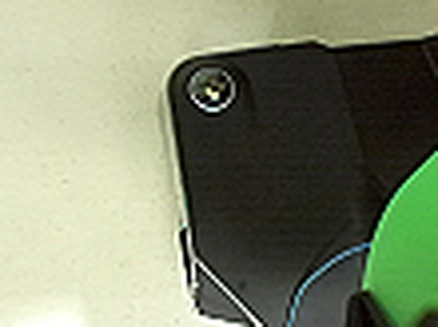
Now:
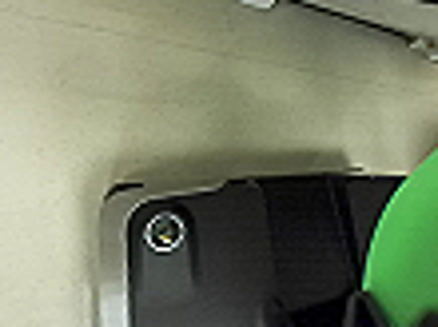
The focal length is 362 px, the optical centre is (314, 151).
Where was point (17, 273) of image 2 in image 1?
[111, 185]
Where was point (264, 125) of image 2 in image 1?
[341, 20]
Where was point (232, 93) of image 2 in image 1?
out of view
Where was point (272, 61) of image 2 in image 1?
out of view
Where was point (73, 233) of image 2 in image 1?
[156, 146]
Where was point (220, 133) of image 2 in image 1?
[292, 34]
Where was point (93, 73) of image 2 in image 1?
out of view
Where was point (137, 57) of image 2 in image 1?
out of view
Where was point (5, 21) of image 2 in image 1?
out of view
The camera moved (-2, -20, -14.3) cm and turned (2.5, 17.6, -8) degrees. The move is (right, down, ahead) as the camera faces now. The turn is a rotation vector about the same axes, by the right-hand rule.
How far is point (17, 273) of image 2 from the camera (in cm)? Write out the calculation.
Match in image 1: (111, 185)
Lens distortion: small
Without the rotation = (111, 185) rotated by (-2.5, -17.6, 8) degrees = (-79, 167)
Shift in y = 167 - 273 = -106 px
Pixels from centre = 167 - 151 = 16 px
Depth = (focal length · move down - pixels from centre · move ahead) / shift = (362 · (-20) - 16 · (-14.3)) / (-106) = (-7240 - (-228.8)) / (-106) = -7011.2 / (-106) = 66.1 cm
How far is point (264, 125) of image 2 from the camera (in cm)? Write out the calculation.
Match in image 1: (341, 20)
Lens distortion: small
Without the rotation = (341, 20) rotated by (-2.5, -17.6, 8) degrees = (246, 33)
Shift in y = 33 - 125 = -92 px
Pixels from centre = 33 - 151 = -118 px
Depth = (focal length · move down - pixels from centre · move ahead) / shift = (362 · (-20) - (-118) · (-14.3)) / (-92) = (-7240 - 1687.4) / (-92) = -8927.4 / (-92) = 97.0 cm
